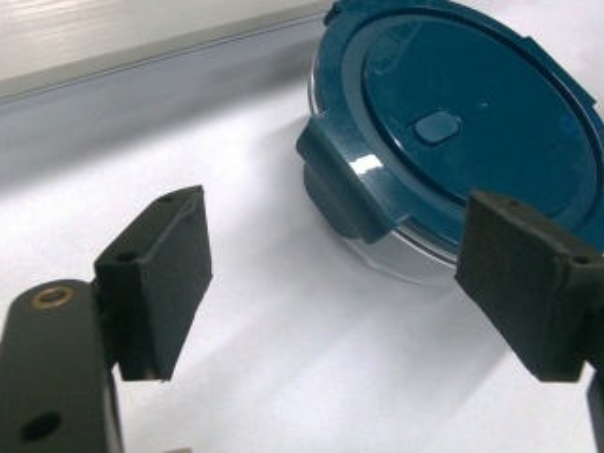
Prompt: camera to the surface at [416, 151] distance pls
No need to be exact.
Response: 15 centimetres.

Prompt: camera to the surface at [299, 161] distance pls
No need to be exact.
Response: 22 centimetres.

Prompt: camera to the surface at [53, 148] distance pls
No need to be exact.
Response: 19 centimetres.

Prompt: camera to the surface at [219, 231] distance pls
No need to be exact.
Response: 19 centimetres.

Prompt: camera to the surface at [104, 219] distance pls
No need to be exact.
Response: 18 centimetres.

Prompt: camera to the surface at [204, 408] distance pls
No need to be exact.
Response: 15 centimetres.

